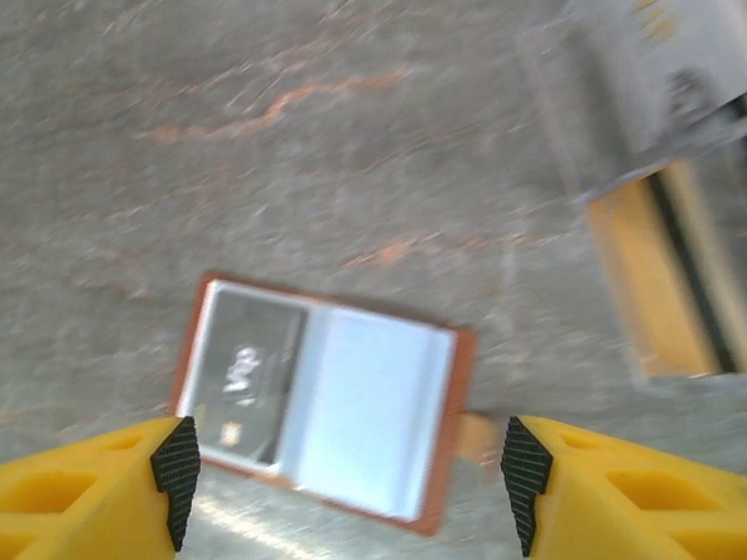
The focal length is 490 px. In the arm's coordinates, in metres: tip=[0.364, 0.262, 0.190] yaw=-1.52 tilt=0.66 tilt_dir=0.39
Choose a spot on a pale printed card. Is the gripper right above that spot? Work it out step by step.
Pale printed card: at (659, 68)
Spot straight below the gripper: (429, 373)
Error right in the picture ≈ 0.102 m
Error up in the picture ≈ 0.129 m
Picture right, in the arm's axes = (cos(yaw), sin(yaw)) = (cos(-1.52), sin(-1.52)) = (0.051, -0.999)
Picture up, in the arm's axes = (-sin(yaw), cos(yaw)) = (0.999, 0.051)
Move = error right × picture right + error up × picture up = 0.102 × (0.051, -0.999) + 0.129 × (0.999, 0.051) = (0.134, -0.095) m
Target = tip + move = (0.364, 0.262) + (0.134, -0.095) = (0.498, 0.167) m
Distance to move = √(0.134² + (-0.095)²) = 0.164 m
Lined up (within 0.02 m)? 0.164 ≥ 0.02, so no
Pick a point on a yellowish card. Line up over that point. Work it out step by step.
Yellowish card: at (652, 289)
Spot straight below the gripper: (429, 373)
Error right in the picture ≈ 0.099 m
Error up in the picture ≈ 0.039 m
Picture right, in the arm's axes = (cos(yaw), sin(yaw)) = (cos(-1.52), sin(-1.52)) = (0.051, -0.999)
Picture up, in the arm's axes = (-sin(yaw), cos(yaw)) = (0.999, 0.051)
Move = error right × picture right + error up × picture up = 0.099 × (0.051, -0.999) + 0.039 × (0.999, 0.051) = (0.044, -0.097) m
Target = tip + move = (0.364, 0.262) + (0.044, -0.097) = (0.408, 0.165) m
Distance to move = √(0.044² + (-0.097)²) = 0.107 m
Lined up before moving (within 0.02 m)? 0.107 ≥ 0.02, so no
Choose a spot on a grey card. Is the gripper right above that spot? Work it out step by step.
Grey card: at (242, 377)
Spot straight below the gripper: (429, 373)
Error right in the picture ≈ -0.100 m
Error up in the picture ≈ -0.004 m
Picture right, in the arm's axes = (cos(yaw), sin(yaw)) = (cos(-1.52), sin(-1.52)) = (0.051, -0.999)
Picture up, in the arm's axes = (-sin(yaw), cos(yaw)) = (0.999, 0.051)
Move = error right × picture right + error up × picture up = -0.100 × (0.051, -0.999) + (-0.004) × (0.999, 0.051) = (-0.009, 0.100) m
Target = tip + move = (0.364, 0.262) + (-0.009, 0.100) = (0.355, 0.362) m
Distance to move = √((-0.009)² + 0.100²) = 0.100 m
Lined up (within 0.02 m)? 0.100 ≥ 0.02, so no
